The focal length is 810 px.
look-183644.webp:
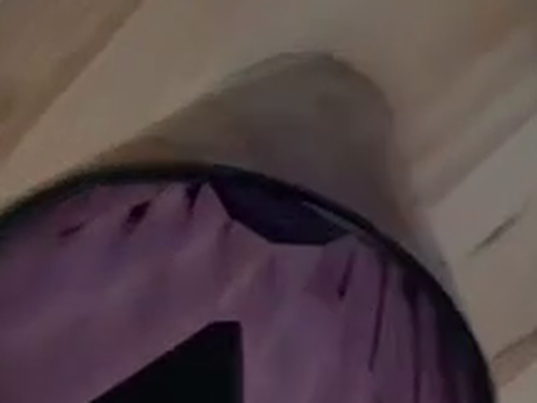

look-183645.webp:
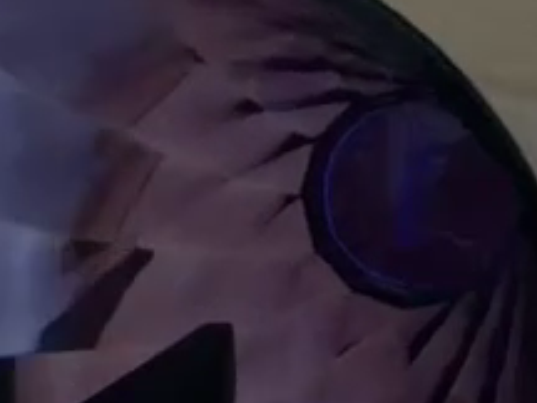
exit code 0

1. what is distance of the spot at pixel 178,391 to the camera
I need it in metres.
0.083m.
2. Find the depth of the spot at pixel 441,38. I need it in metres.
0.224m.
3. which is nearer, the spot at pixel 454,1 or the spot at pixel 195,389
The spot at pixel 195,389.
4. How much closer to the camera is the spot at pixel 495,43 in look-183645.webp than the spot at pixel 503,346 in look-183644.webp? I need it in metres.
0.049m.
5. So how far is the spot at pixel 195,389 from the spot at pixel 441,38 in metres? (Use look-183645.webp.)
0.164m.
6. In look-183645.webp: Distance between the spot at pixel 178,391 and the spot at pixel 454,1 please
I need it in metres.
0.169m.
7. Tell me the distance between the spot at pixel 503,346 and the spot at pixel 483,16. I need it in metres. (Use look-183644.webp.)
0.111m.
